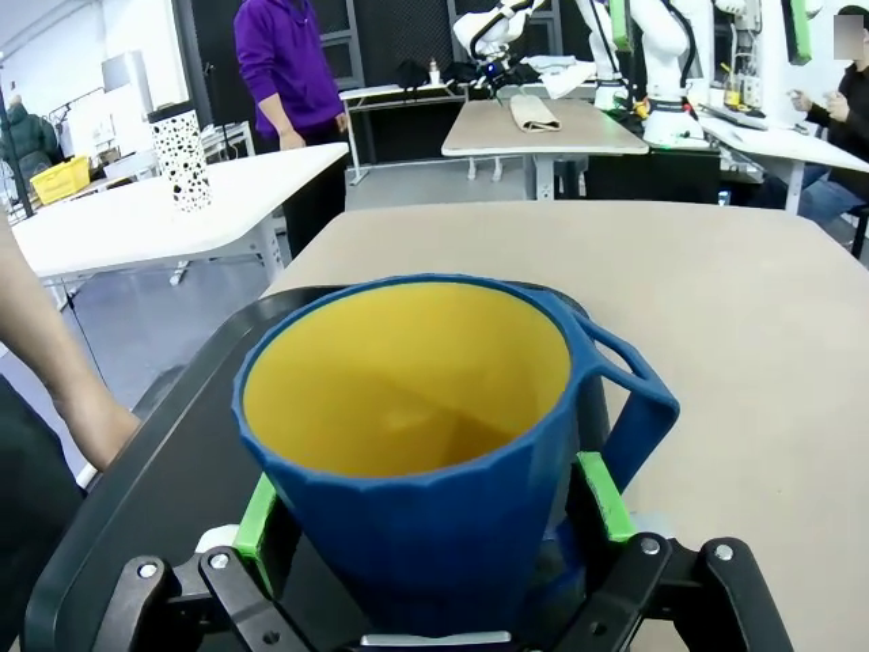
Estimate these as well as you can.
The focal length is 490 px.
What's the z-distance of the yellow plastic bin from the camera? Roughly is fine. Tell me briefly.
Roughly 2.25 meters from the viewpoint.

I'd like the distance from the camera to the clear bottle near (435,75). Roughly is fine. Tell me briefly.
Close to 3.48 meters.

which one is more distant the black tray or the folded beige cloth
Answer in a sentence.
The folded beige cloth lies farther out.

